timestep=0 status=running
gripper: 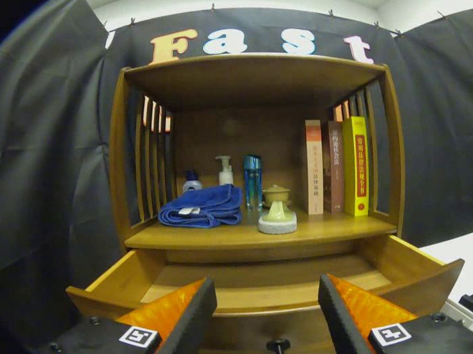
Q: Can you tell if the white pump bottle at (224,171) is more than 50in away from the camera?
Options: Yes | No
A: No
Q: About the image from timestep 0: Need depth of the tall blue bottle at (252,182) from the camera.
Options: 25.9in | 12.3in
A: 25.9in
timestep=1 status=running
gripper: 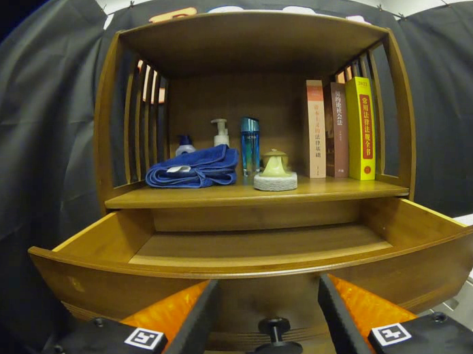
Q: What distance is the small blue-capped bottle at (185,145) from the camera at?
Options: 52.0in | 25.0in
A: 25.0in
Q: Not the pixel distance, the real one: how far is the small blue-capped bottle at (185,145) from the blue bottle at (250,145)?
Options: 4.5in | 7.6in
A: 7.6in
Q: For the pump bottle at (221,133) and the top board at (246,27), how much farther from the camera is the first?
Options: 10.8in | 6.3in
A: 10.8in
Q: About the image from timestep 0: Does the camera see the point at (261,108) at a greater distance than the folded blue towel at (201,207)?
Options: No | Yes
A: Yes
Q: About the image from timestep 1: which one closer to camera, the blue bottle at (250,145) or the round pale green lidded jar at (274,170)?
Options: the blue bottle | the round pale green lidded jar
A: the round pale green lidded jar
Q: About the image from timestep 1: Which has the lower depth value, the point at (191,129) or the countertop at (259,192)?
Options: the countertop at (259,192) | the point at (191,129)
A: the countertop at (259,192)
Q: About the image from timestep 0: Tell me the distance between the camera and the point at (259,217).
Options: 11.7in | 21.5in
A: 21.5in
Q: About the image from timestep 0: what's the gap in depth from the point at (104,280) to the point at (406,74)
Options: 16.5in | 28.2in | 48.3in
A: 28.2in
